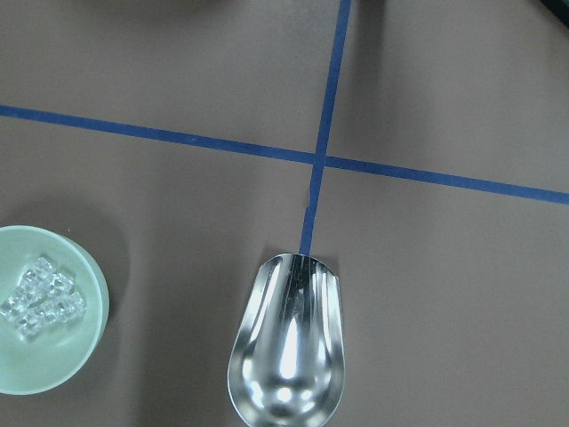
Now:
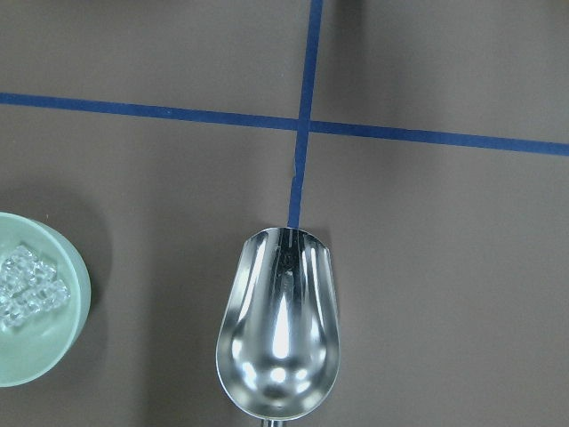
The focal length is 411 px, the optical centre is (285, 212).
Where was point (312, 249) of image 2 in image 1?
[322, 276]
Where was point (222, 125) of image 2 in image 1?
[243, 155]
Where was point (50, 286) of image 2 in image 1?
[68, 297]
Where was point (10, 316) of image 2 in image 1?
[26, 325]
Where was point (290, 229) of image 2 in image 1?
[302, 256]
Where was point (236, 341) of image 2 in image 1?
[246, 360]
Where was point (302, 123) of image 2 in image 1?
[318, 157]
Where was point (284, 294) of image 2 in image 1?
[293, 317]
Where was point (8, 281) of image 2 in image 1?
[27, 291]
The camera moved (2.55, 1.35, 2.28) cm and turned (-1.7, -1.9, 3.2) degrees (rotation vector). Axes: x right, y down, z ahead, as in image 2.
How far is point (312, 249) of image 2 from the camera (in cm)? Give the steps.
Same point in image 1: (322, 276)
Lens distortion: small
With the camera's turn undone = (322, 276) rotated by (1.7, 1.9, -3.2) degrees = (339, 261)
Parallax in x = 339 - 312 = 27 px
Pixels from centre = 339 - 285 = 54 px
Depth = (focal length * move right - pixels from centre * move ahead) / parallax = (411 * 2.55 - 54 * 2.28) / 27 = (1048.05 - 123.12) / 27 = 924.93 / 27 = 34.3 cm
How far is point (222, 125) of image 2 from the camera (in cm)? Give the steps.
Same point in image 1: (243, 155)
Lens distortion: small
With the camera's turn undone = (243, 155) rotated by (1.7, 1.9, -3.2) degrees = (253, 145)
Parallax in x = 253 - 222 = 31 px
Pixels from centre = 253 - 285 = -32 px
Depth = (focal length * move right - pixels from centre * move ahead) / parallax = (411 * 2.55 - (-32) * 2.28) / 31 = (1048.05 - (-72.96)) / 31 = 1121.01 / 31 = 36.2 cm
